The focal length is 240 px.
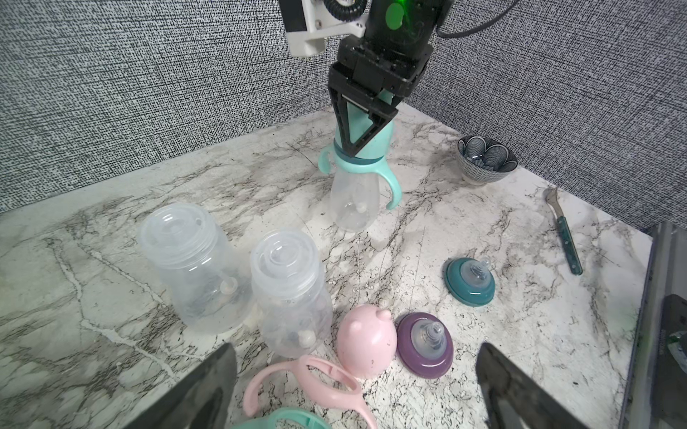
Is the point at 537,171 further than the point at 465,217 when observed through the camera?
Yes

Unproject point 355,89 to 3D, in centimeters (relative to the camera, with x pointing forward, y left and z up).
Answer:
(19.9, -0.3, 10.0)

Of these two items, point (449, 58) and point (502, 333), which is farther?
point (449, 58)

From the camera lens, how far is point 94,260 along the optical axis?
0.296m

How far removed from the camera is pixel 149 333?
254mm

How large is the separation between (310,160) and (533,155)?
1.729 feet

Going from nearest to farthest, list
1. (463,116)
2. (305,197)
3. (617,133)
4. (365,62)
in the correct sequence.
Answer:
(365,62) → (305,197) → (617,133) → (463,116)

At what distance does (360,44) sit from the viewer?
0.196m

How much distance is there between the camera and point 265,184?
41.1 cm

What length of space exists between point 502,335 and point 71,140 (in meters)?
0.669

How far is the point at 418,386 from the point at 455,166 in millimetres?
400

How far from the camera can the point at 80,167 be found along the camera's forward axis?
384 millimetres

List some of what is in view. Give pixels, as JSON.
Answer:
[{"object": "baby bottle", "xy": [353, 200]}]

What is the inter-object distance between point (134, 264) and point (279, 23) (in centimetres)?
47.7

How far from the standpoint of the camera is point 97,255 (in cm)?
30.0

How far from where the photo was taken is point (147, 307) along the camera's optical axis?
27.0cm

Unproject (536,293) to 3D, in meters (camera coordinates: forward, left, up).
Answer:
(0.339, -0.262, -0.100)

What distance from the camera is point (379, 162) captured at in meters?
0.286
